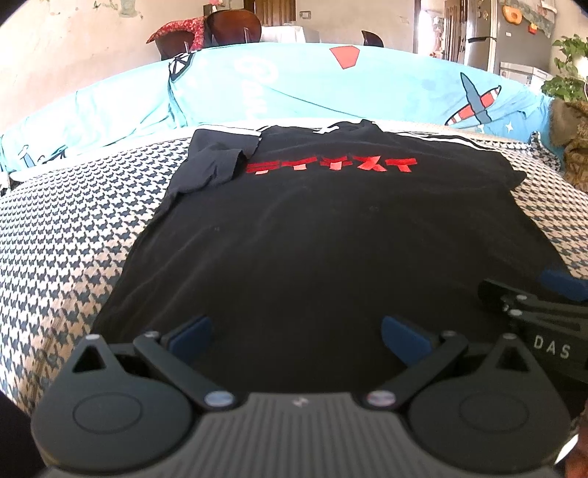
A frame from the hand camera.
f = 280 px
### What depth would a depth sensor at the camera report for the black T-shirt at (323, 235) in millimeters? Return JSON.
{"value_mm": 229}

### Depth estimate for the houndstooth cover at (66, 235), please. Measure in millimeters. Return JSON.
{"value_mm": 260}

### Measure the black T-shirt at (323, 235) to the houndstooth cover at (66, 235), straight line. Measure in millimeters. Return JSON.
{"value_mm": 326}

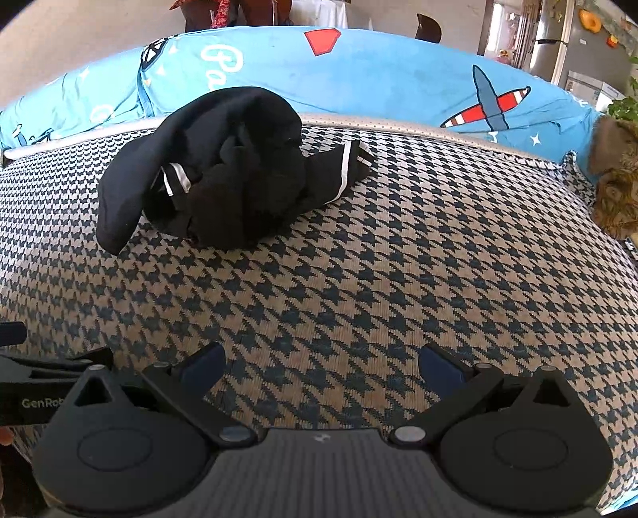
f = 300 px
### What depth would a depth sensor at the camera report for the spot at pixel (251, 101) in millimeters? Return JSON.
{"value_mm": 211}

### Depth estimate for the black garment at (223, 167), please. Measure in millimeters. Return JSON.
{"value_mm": 185}

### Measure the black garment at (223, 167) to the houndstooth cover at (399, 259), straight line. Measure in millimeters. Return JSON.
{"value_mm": 152}

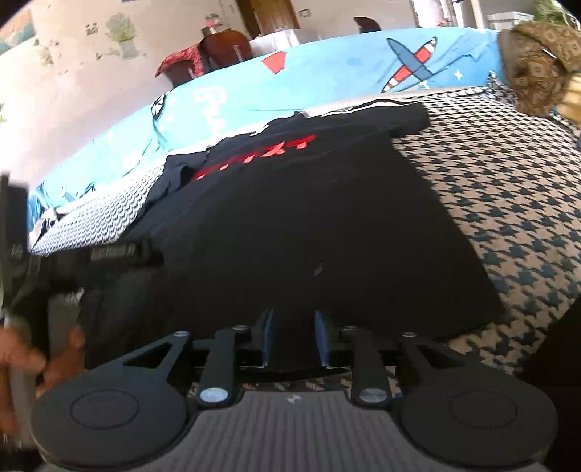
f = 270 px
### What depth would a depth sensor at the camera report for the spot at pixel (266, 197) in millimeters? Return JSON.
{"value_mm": 310}

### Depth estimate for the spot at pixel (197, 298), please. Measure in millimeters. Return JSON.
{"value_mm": 222}

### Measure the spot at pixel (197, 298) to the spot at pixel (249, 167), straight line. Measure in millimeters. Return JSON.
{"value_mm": 245}

